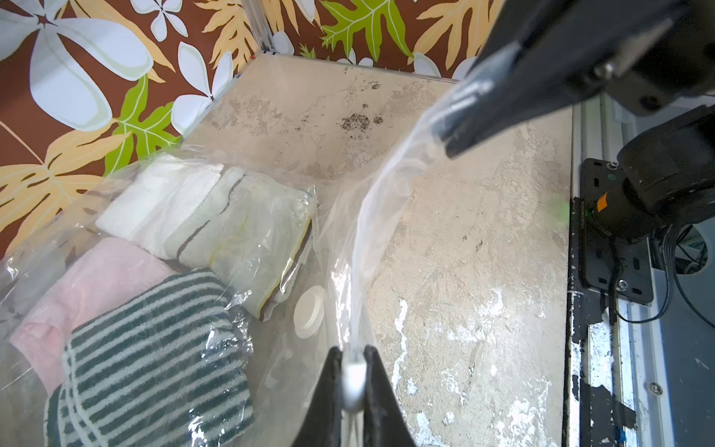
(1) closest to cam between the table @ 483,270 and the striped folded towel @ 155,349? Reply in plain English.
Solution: In the comparison between the table @ 483,270 and the striped folded towel @ 155,349, the closer to the camera is the striped folded towel.
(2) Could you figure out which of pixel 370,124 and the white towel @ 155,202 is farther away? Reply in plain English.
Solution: Of pixel 370,124 and the white towel @ 155,202, the camera is farther from pixel 370,124.
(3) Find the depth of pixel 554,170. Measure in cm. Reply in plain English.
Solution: From the viewpoint of this photo, pixel 554,170 is 40.3 cm away.
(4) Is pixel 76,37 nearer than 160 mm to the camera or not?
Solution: no
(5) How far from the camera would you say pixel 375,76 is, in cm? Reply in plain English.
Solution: The distance between the lens and pixel 375,76 is 55.8 cm.
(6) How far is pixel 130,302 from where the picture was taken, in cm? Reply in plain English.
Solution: Pixel 130,302 sits 29.8 cm from the camera.
